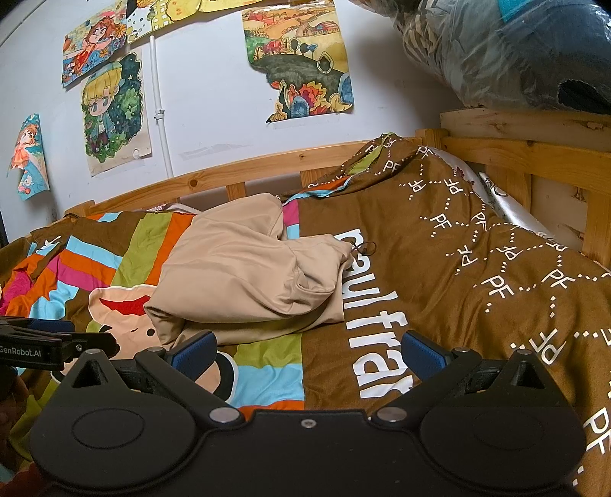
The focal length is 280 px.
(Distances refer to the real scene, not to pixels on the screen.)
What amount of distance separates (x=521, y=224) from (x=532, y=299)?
17.6cm

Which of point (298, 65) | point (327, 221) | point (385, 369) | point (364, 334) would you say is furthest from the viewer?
point (298, 65)

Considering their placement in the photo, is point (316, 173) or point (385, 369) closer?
point (385, 369)

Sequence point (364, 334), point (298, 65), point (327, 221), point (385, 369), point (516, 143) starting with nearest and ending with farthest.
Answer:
point (385, 369)
point (364, 334)
point (516, 143)
point (327, 221)
point (298, 65)

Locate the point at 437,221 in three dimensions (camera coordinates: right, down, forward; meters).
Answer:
(0.197, -0.066, 0.409)

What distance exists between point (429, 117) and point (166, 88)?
2.433 ft

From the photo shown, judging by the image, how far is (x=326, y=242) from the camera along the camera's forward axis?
1.256 ft

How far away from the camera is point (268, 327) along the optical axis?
332 mm

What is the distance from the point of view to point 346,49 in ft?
1.950

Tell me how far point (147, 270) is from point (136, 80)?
580 millimetres

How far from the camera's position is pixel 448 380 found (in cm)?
6.5

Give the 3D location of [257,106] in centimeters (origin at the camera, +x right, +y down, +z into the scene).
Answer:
(-13.7, -41.0, 65.6)

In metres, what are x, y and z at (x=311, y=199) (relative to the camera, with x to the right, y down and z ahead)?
(0.003, -0.141, 0.616)

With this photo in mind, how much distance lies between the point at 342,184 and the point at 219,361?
0.435 metres

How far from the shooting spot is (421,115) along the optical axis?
66.9cm

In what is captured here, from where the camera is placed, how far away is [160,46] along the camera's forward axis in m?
0.556

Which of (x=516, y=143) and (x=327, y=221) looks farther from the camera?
(x=327, y=221)

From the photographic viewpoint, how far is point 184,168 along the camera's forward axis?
70.7cm

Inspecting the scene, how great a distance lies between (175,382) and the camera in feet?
0.220

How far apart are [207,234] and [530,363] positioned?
440mm

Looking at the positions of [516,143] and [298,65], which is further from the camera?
[298,65]

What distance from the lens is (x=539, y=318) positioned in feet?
0.604

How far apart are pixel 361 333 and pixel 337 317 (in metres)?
0.033
